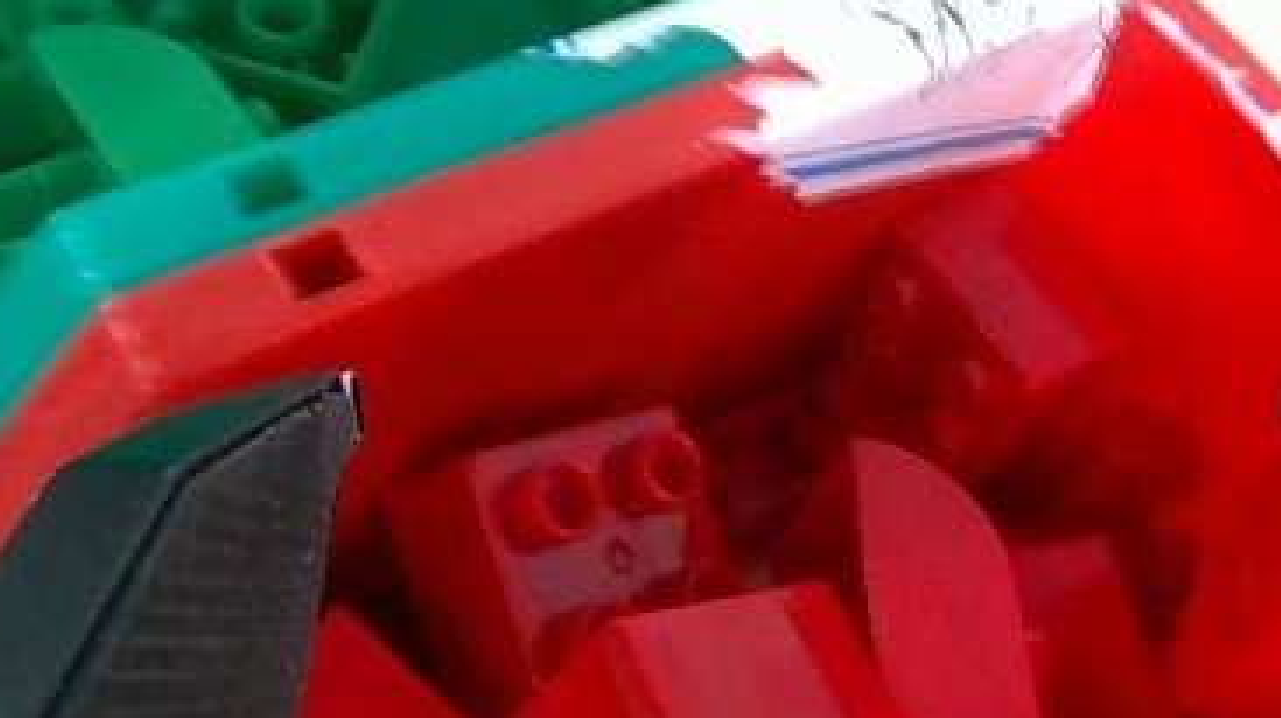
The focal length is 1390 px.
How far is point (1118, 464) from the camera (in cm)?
19.3
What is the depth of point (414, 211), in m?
0.129
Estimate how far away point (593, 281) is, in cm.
14.6
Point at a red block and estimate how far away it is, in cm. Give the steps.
Position in the image: (530, 541)
Endpoints: (417, 613), (706, 497)
Span in the image = √((706 - 417)² + (613 - 497)²) = 311 px
Actual span ≈ 3.5 cm
Depth = focal length · actual span / span in the image = 1390 · 3.5 / 311 = 15.6 cm
